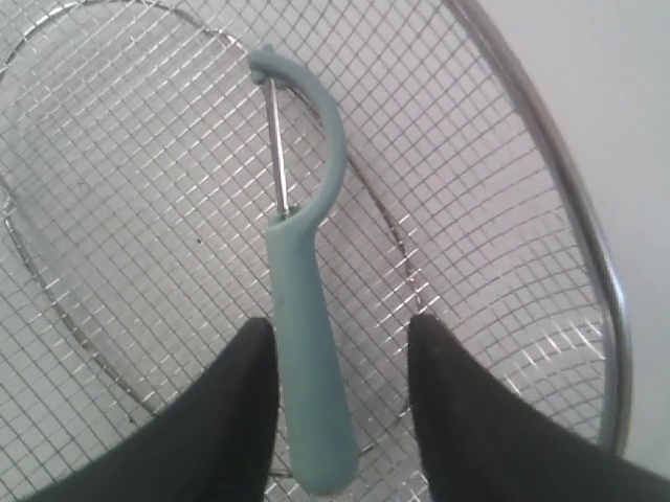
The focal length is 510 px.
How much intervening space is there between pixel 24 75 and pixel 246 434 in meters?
0.18

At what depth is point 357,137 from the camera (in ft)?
0.67

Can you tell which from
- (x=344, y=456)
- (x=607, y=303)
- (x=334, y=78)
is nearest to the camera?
(x=607, y=303)

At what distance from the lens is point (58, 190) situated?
0.20 metres

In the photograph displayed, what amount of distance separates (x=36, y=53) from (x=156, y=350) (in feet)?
0.41

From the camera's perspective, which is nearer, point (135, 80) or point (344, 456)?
point (344, 456)

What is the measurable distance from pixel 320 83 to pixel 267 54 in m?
0.02

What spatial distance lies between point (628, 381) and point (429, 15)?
5.78 inches

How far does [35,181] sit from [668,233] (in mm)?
252

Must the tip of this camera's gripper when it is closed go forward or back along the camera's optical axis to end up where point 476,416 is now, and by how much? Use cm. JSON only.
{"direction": "back", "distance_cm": 4.3}

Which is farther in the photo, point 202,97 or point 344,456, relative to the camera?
point 202,97

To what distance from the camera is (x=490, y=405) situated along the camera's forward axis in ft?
0.26

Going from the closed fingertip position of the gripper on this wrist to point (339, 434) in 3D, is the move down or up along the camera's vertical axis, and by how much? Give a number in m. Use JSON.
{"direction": "down", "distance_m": 0.038}

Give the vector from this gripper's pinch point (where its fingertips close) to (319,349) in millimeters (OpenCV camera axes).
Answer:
(-6, 9, 62)

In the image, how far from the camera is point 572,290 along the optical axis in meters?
0.21

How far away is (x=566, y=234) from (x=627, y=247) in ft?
0.08

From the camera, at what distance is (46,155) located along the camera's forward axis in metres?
0.20

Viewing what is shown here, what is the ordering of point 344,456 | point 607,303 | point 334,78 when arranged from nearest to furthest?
point 607,303
point 344,456
point 334,78

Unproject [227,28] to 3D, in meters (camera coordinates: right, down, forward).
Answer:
(-0.042, -0.079, 0.204)

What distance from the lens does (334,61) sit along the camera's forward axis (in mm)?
203

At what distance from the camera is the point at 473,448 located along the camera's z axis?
0.07 meters

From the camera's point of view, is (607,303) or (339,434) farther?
(339,434)

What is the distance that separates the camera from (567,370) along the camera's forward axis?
0.21m

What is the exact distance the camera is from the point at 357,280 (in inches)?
8.06

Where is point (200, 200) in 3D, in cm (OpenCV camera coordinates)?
(-5.3, -1.1, 20.6)

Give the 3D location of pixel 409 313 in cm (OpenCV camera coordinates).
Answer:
(3.0, 3.4, 20.5)

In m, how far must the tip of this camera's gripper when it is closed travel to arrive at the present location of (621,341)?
0.08
